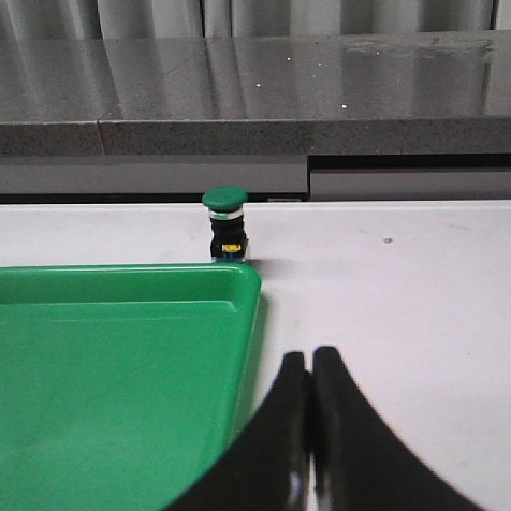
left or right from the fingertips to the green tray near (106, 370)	Left.
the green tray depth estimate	373 mm.
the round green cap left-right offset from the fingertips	Left: 71 mm.
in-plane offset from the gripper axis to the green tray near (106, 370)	Left: 145 mm, down: 142 mm.
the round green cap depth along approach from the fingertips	327 mm.
